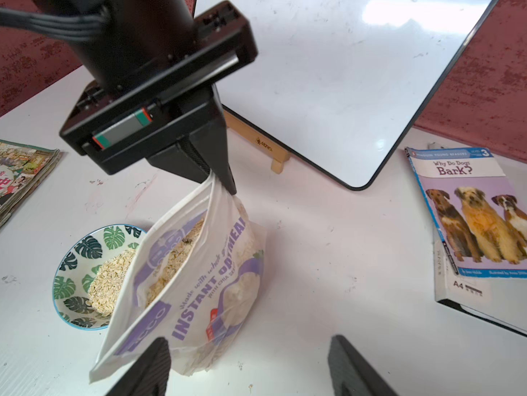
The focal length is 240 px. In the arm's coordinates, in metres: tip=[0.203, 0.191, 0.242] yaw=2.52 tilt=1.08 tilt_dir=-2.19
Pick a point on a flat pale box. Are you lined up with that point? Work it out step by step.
Flat pale box: pixel (522, 300)
Spot straight below the gripper: (248, 380)
Offset right in the picture ≈ 0.368 m
Offset up in the picture ≈ 0.085 m
Picture right, in the arm's axes = (cos(yaw), sin(yaw)) = (cos(2.52), sin(2.52)) = (-0.813, 0.582)
Picture up, in the arm's axes = (-sin(yaw), cos(yaw)) = (-0.582, -0.813)
Move = offset right × picture right + offset up × picture up = 0.368 × (-0.813, 0.582) + 0.085 × (-0.582, -0.813) = (-0.349, 0.145) m
Target = tip + move = (0.203, 0.191) + (-0.349, 0.145) = (-0.146, 0.336) m
Distance to move = √((-0.349)² + 0.145²) = 0.378 m
Lined up (within 0.02 m)? 0.378 ≥ 0.02, so no
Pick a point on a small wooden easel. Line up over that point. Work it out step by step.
Small wooden easel: pixel (273, 150)
Spot straight below the gripper: (248, 380)
Offset right in the picture ≈ 0.042 m
Offset up in the picture ≈ 0.302 m
Picture right, in the arm's axes = (cos(yaw), sin(yaw)) = (cos(2.52), sin(2.52)) = (-0.813, 0.582)
Picture up, in the arm's axes = (-sin(yaw), cos(yaw)) = (-0.582, -0.813)
Move = offset right × picture right + offset up × picture up = 0.042 × (-0.813, 0.582) + 0.302 × (-0.582, -0.813) = (-0.210, -0.221) m
Target = tip + move = (0.203, 0.191) + (-0.210, -0.221) = (-0.007, -0.030) m
Distance to move = √((-0.210)² + (-0.221)²) = 0.305 m
Lined up before the move (within 0.02 m)? 0.305 ≥ 0.02, so no
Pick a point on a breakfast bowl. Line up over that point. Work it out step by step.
Breakfast bowl: pixel (68, 262)
Spot straight below the gripper: (248, 380)
Offset right in the picture ≈ -0.224 m
Offset up in the picture ≈ 0.112 m
Picture right, in the arm's axes = (cos(yaw), sin(yaw)) = (cos(2.52), sin(2.52)) = (-0.813, 0.582)
Picture up, in the arm's axes = (-sin(yaw), cos(yaw)) = (-0.582, -0.813)
Move = offset right × picture right + offset up × picture up = -0.224 × (-0.813, 0.582) + 0.112 × (-0.582, -0.813) = (0.117, -0.221) m
Target = tip + move = (0.203, 0.191) + (0.117, -0.221) = (0.320, -0.030) m
Distance to move = √(0.117² + (-0.221)²) = 0.250 m
Lined up before the move (within 0.02 m)? 0.250 ≥ 0.02, so no
